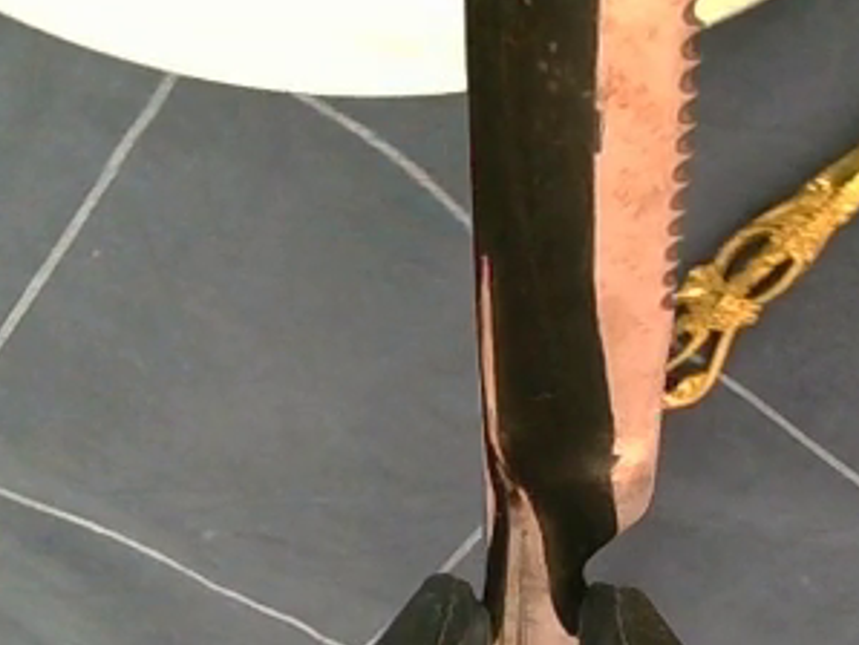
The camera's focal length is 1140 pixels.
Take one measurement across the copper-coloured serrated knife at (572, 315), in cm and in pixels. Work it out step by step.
Actual size ≈ 1.9 cm
Opposite edges: (479, 315), (670, 315)
Size in the image = 670 - 479 = 191 px
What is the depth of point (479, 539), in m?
0.211
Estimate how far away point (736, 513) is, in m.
0.204
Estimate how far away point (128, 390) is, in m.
0.191
